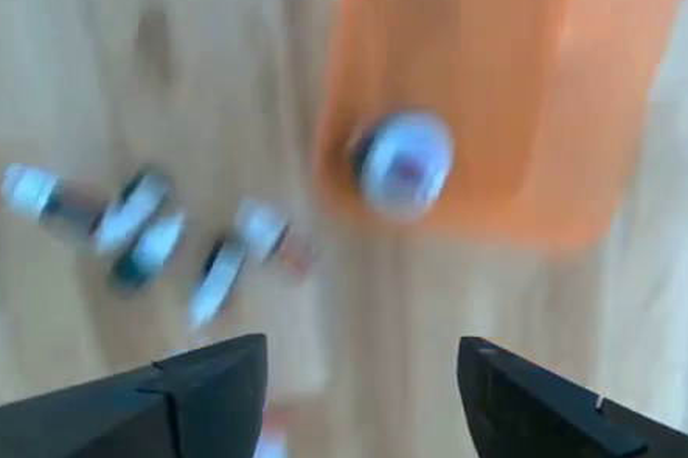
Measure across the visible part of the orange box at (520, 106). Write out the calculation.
True size ≈ 16.5 cm
Endpoints: (326, 79), (641, 124)
Size in the image = √((641 - 326)² + (124 - 79)²) = 318 px
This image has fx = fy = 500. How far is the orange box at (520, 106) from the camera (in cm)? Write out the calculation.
Depth = focal length × true size / size in the image = 500 × 16.5 / 318 = 25.9 cm
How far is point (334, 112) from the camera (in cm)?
24.0
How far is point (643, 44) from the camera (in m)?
0.247
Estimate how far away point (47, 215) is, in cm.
24.8
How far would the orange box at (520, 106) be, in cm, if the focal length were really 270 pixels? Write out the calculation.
Depth = focal length × true size / size in the image = 270 × 16.5 / 318 = 14.0 cm
